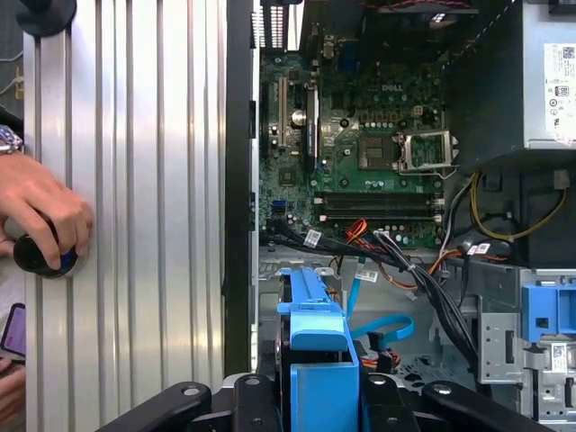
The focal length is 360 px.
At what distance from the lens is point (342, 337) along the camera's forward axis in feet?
0.369

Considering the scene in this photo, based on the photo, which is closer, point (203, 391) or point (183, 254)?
point (203, 391)

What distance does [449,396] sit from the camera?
0.344 ft

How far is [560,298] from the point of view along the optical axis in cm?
29.5

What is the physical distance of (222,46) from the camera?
47.0 cm

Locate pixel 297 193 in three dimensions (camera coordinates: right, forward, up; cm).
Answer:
(1.4, 44.6, 3.3)

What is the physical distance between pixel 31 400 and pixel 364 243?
0.465 meters

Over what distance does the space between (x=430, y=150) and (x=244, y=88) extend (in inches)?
10.65

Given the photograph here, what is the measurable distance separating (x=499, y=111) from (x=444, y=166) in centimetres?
9.2

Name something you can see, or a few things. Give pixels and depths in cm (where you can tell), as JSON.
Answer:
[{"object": "loose light-blue wire", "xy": [387, 326]}, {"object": "blue carrier", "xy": [314, 333], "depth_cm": 11.3}]

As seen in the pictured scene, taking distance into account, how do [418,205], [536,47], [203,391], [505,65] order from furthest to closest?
[418,205] > [505,65] > [536,47] > [203,391]

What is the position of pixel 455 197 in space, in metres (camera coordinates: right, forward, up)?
(0.212, 0.444, 0.028)

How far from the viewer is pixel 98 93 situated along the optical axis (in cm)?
46.1

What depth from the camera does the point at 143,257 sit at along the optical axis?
18.08 inches

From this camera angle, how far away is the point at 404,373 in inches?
16.69

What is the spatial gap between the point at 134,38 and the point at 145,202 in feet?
0.708

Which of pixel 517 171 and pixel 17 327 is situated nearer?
pixel 517 171

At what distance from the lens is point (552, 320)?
0.295m
